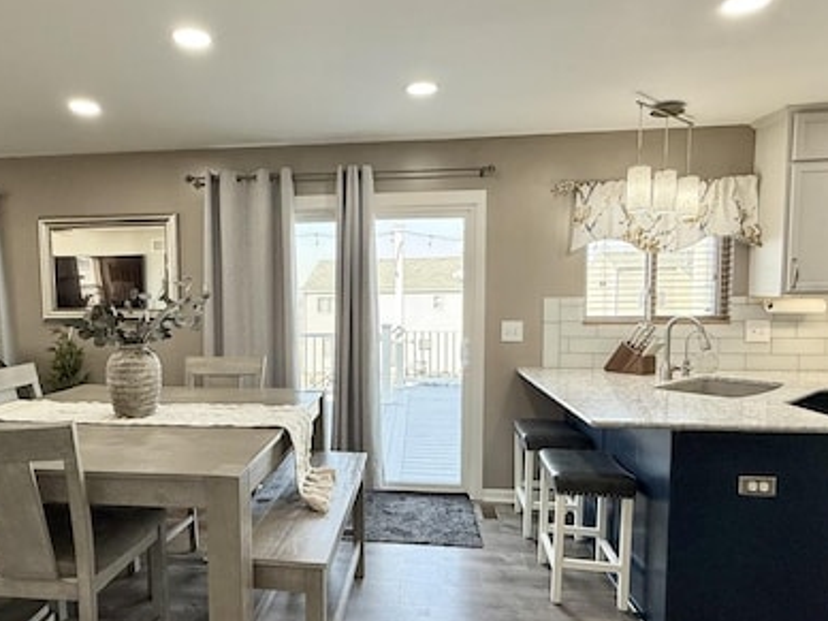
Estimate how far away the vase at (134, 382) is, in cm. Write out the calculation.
Opposite edges: (134, 345), (134, 419)
Actual size: about 29.5 cm
Apparent size = 419 - 345 = 74 px
Focal length: about 560 px
Depth = focal length * actual size / apparent size = 560 * 29.5 / 74 = 223.2 cm
